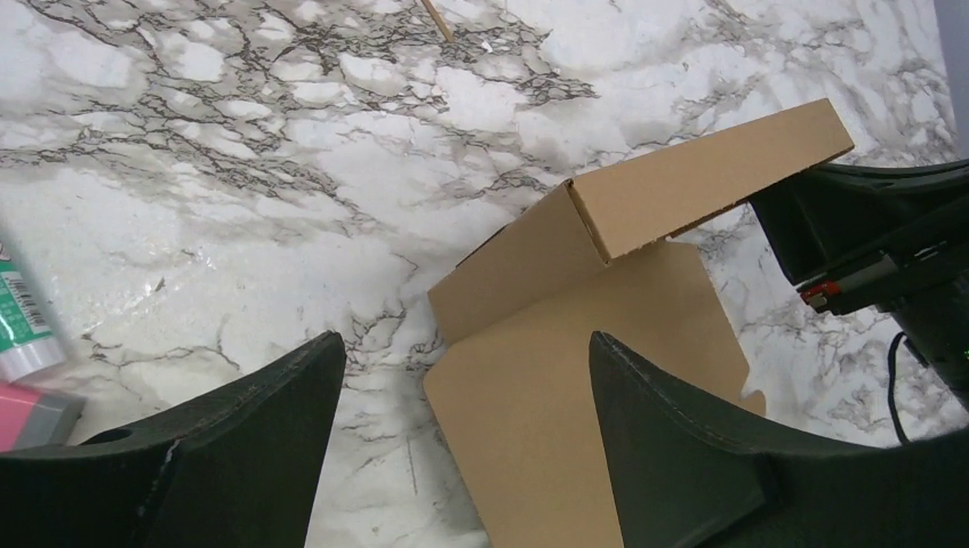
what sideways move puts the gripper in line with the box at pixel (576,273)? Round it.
Looks like 4 cm to the right.
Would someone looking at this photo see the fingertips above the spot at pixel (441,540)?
Yes.
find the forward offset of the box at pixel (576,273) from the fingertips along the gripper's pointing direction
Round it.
Close to 3 cm.
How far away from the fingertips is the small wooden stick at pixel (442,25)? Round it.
Something like 25 cm.
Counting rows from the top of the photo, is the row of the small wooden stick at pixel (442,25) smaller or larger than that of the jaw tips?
The row number is smaller for the small wooden stick at pixel (442,25).
